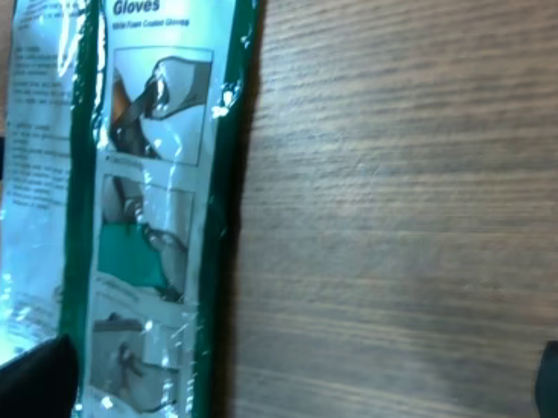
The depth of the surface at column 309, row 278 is 16.0cm.
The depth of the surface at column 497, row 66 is 12.3cm.
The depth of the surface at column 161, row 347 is 18.1cm.
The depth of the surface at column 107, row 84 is 18.9cm.
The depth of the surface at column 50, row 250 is 21.9cm.
